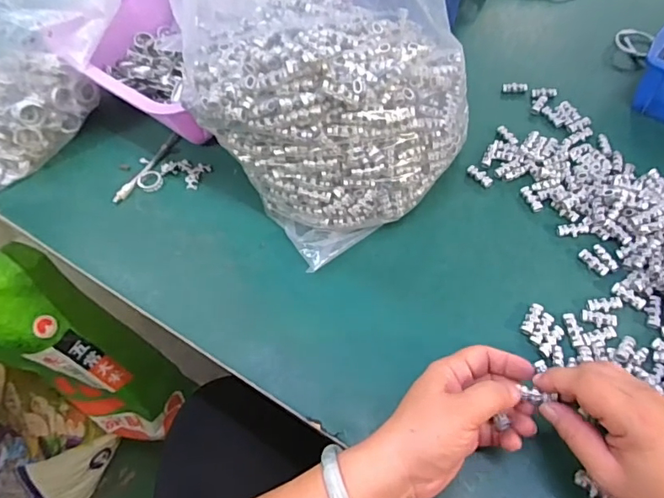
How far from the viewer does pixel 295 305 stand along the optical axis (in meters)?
0.44

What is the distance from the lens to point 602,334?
0.38m

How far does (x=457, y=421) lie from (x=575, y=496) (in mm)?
128

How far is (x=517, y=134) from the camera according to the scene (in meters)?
0.51

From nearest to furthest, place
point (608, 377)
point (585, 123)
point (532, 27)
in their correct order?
1. point (608, 377)
2. point (585, 123)
3. point (532, 27)

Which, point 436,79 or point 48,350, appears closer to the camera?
point 436,79

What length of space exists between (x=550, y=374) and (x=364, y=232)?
0.22 meters

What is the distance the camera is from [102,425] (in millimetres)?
906

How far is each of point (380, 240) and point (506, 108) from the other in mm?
241

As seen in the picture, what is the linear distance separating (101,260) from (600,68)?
60.5cm

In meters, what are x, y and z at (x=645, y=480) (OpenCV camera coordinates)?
(0.190, 0.140, 0.267)

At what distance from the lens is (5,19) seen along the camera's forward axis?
0.47 metres

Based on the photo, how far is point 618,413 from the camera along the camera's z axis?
271 millimetres

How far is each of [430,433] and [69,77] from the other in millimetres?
493

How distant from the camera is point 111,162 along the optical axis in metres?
0.55

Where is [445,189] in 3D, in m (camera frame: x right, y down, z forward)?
(0.123, -0.064, 0.485)

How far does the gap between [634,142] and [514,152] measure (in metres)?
0.14

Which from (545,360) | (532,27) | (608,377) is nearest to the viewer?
(608,377)

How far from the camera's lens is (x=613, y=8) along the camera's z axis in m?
0.61

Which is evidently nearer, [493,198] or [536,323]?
[536,323]

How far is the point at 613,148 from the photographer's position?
483 mm

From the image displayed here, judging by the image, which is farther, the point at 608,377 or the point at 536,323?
the point at 536,323

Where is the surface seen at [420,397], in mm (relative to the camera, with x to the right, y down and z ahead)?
(61, 98, 313)
